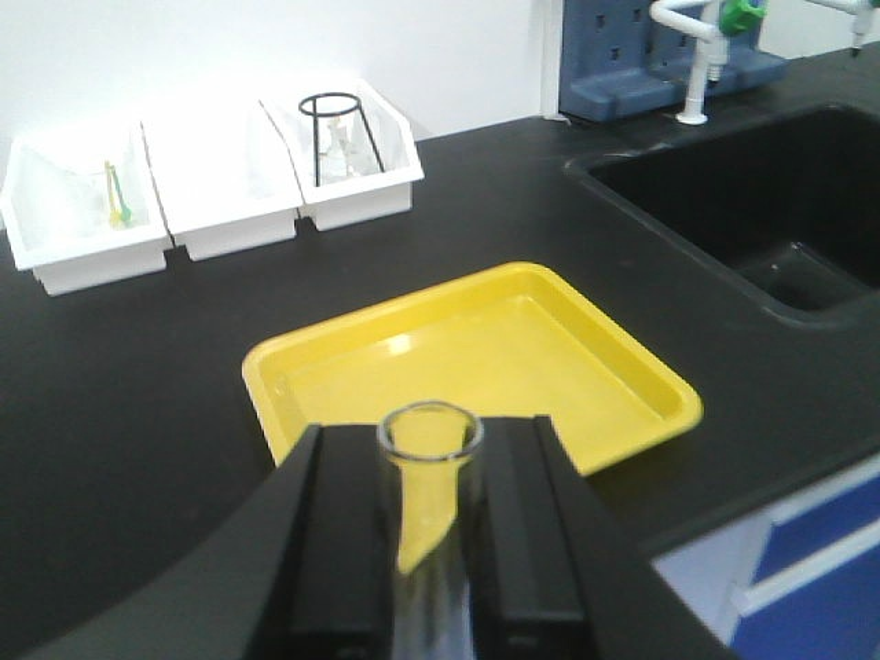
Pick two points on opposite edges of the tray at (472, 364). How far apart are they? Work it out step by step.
Real span ≈ 38.0 cm
Endpoints: (246, 357), (674, 372)
Span in the image = sqrt((674 - 246)^2 + (372 - 357)^2) = 428 px
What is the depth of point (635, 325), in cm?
68.4
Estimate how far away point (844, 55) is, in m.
1.307
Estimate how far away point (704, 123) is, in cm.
108.5
